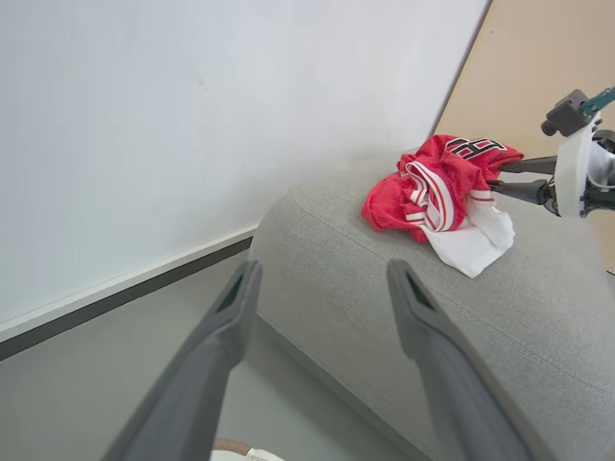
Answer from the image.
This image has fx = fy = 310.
Prompt: What's the camera depth reading for the clothing located at (x=437, y=186)?
Response: 0.416 m.

Prompt: Please tell me the depth of the spot at pixel (x=168, y=385) as seen from the camera.
Response: 0.063 m.

Prompt: Where along the depth axis is the seat located at (x=346, y=294), counting from the camera?
Response: 0.428 m.

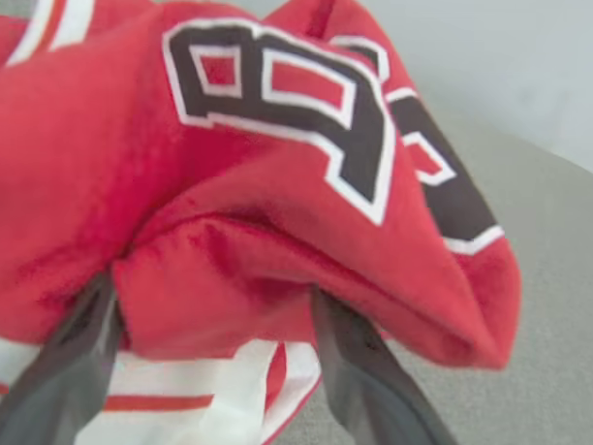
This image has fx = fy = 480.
Prompt: What's the camera depth reading for the spot at pixel (x=590, y=252)?
Response: 0.365 m.

Prompt: Please tell me the depth of the spot at pixel (x=562, y=244) as seen from the camera.
Response: 0.348 m.

Prompt: Where along the depth axis is the spot at pixel (x=453, y=2), counting from the camera?
Response: 0.573 m.

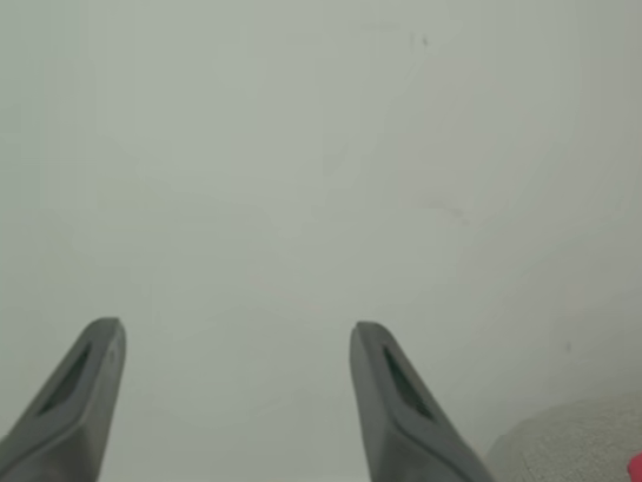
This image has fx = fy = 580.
Prompt: What's the camera depth reading for the spot at pixel (x=41, y=296)?
Response: 0.647 m.

Prompt: Please tell me the depth of the spot at pixel (x=230, y=57) as seen from the camera.
Response: 0.581 m.

Prompt: Where along the depth axis is the spot at pixel (x=258, y=119), counting from the camera?
Response: 0.598 m.

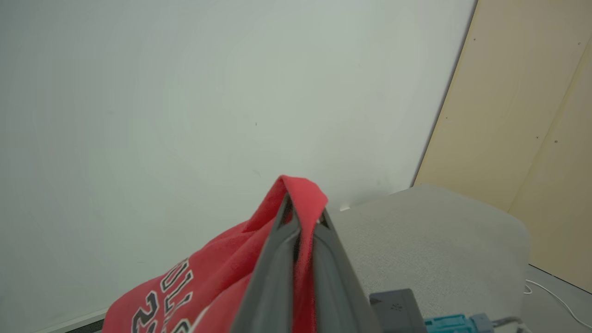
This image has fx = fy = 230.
Prompt: What's the camera depth reading for the spot at pixel (x=545, y=202)?
Response: 1.127 m.

Prompt: Please tell me the depth of the seat located at (x=416, y=240) as seen from the camera.
Response: 0.680 m.

Prompt: Where along the depth axis is the spot at pixel (x=240, y=29), counting from the camera?
Response: 0.577 m.

